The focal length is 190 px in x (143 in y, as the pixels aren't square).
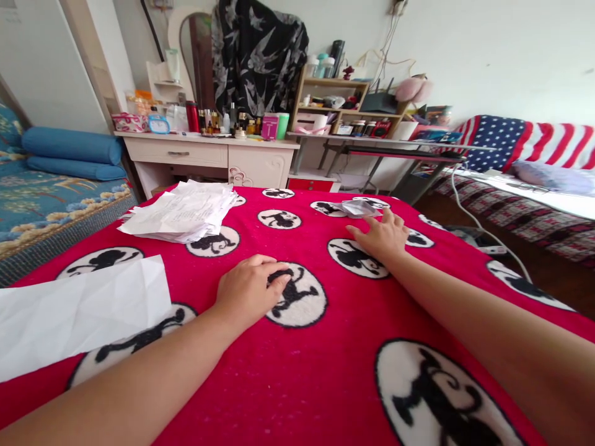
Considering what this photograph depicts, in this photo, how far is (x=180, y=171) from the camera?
1.42 metres

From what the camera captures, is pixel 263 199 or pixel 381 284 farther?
pixel 263 199

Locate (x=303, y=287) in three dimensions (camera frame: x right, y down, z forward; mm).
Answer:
(7, 129, 299)

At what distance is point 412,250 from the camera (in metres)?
0.45

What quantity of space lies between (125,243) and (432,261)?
597 mm

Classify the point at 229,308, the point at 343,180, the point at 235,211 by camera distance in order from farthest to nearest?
the point at 343,180 → the point at 235,211 → the point at 229,308

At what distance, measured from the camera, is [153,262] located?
0.914 feet

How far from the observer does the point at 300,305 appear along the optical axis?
27.0 centimetres

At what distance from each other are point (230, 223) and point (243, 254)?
0.437ft

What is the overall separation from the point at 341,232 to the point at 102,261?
474mm

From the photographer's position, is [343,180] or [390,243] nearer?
[390,243]

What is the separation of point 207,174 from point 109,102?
799 mm

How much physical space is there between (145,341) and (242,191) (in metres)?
0.56

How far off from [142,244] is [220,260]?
16.5 cm

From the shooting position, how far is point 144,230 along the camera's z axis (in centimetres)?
27.9

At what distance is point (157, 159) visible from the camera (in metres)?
0.96

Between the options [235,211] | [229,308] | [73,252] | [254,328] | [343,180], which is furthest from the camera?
[343,180]

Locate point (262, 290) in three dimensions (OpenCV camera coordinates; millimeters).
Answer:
(-44, 110, 230)

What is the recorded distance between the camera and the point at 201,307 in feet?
0.76

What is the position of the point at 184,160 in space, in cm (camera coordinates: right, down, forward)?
(-65.2, -48.2, 99.5)

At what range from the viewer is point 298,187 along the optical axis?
119.6 centimetres

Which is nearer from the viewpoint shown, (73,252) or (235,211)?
(73,252)

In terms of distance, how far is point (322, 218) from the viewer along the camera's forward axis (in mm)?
527
